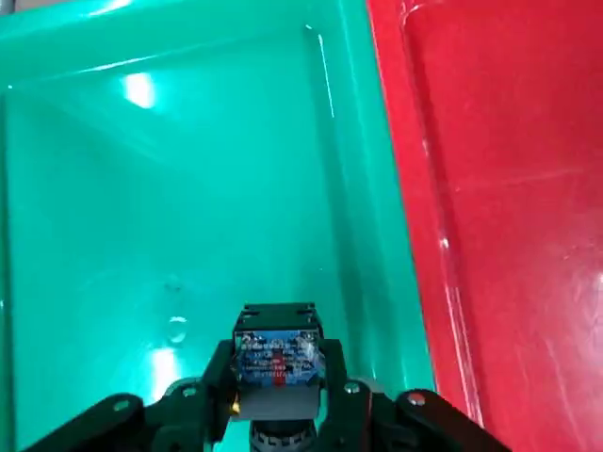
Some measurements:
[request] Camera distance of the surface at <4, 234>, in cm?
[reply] 22.8
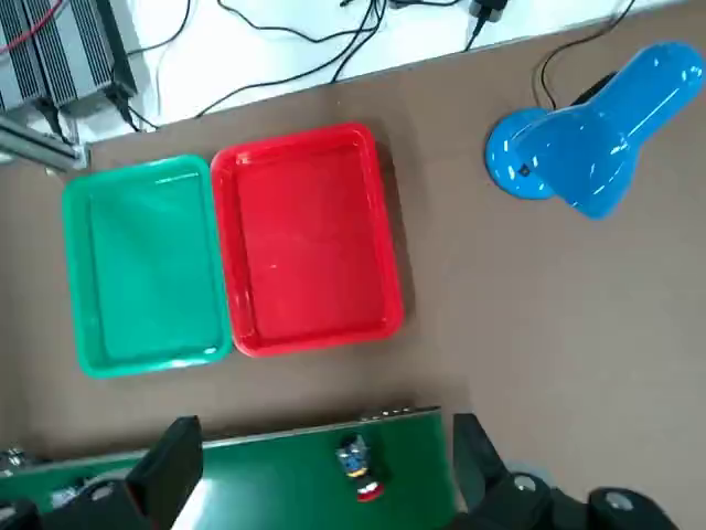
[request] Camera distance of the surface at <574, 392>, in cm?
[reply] 62.2
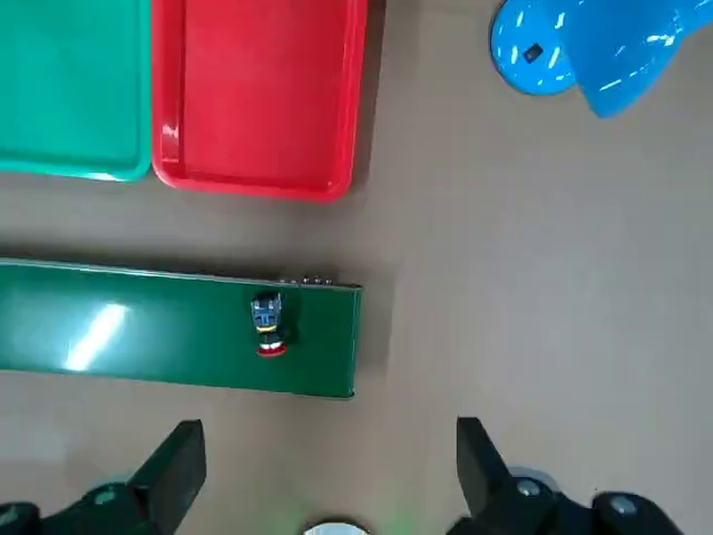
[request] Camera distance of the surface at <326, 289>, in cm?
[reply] 56.0
